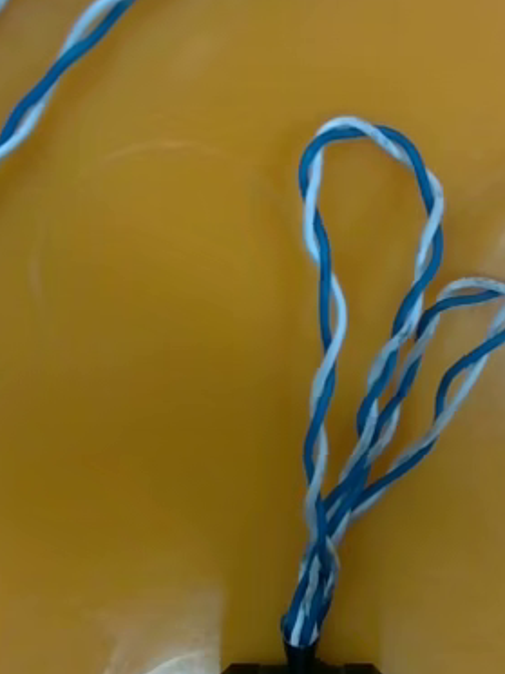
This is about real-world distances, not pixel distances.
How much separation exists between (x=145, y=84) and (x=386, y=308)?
1.44 inches

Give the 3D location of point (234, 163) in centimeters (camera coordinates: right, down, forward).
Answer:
(-0.2, -1.9, 7.9)

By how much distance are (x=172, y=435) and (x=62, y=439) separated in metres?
0.014

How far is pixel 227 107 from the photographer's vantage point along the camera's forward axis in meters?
0.077

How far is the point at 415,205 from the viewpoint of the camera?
0.261 ft

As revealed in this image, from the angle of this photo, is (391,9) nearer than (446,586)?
Yes

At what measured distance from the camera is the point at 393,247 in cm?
8.1

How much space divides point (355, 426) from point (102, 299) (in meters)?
0.034

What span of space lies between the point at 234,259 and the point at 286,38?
2.4 centimetres

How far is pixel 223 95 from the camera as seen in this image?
0.077m

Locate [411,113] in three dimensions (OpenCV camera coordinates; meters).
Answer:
(0.017, -0.024, 0.077)

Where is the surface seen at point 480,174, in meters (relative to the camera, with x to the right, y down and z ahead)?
(0.026, -0.018, 0.078)

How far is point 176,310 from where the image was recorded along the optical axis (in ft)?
0.276

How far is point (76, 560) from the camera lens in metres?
0.095

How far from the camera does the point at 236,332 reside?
85 millimetres

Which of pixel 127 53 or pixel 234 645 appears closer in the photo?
pixel 127 53

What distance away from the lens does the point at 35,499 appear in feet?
0.302

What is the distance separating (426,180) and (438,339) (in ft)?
0.062

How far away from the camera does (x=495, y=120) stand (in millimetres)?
77

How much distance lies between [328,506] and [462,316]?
0.098ft
